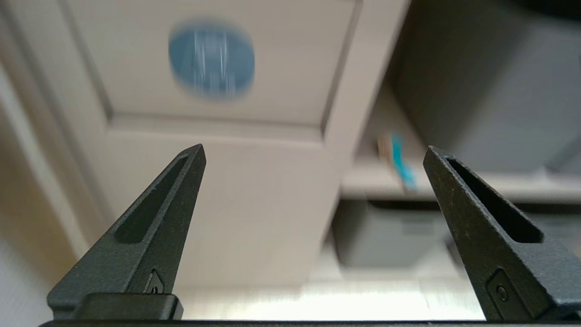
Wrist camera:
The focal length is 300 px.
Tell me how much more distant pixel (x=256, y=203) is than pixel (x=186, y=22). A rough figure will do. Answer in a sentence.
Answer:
Seen from the camera, pixel (x=256, y=203) lies further off than pixel (x=186, y=22) by about 9 inches.
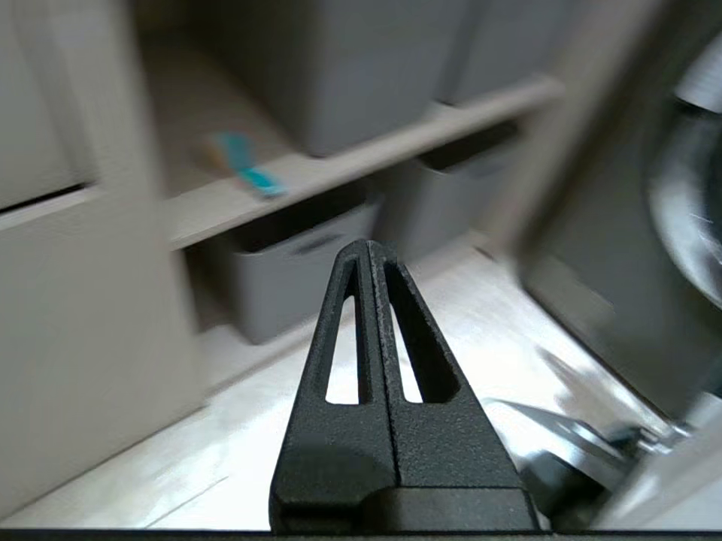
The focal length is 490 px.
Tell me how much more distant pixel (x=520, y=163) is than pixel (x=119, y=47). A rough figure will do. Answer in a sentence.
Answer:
Seen from the camera, pixel (x=520, y=163) lies further off than pixel (x=119, y=47) by about 25 inches.
